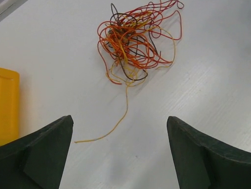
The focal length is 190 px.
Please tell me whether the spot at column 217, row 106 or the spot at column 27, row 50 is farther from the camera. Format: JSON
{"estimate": "spot at column 27, row 50"}
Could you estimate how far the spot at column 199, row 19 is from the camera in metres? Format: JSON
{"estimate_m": 0.350}
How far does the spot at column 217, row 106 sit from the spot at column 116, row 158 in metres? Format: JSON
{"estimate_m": 0.172}
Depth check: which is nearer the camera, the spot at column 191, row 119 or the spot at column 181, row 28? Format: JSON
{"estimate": "spot at column 191, row 119"}
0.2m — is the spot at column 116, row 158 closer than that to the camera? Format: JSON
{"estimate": false}
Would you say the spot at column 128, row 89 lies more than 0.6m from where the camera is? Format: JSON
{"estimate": false}
